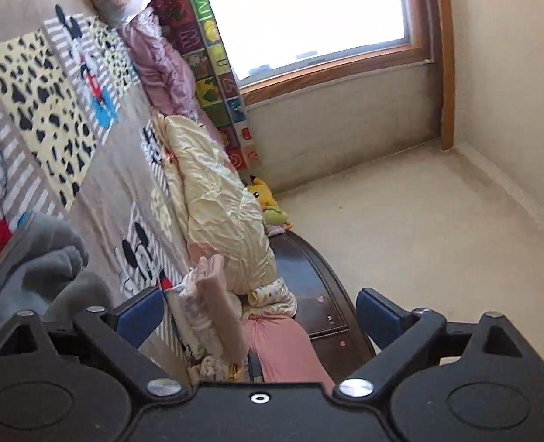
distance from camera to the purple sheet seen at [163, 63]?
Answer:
~1.26 m
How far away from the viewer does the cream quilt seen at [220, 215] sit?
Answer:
~1.21 m
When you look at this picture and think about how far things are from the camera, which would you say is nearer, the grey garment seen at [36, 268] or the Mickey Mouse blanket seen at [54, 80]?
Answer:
The grey garment
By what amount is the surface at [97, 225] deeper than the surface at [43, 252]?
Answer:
~0.23 m
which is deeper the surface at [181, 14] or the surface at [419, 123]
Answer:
The surface at [419, 123]
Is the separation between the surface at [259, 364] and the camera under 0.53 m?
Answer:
No
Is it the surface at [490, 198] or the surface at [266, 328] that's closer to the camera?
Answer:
The surface at [266, 328]
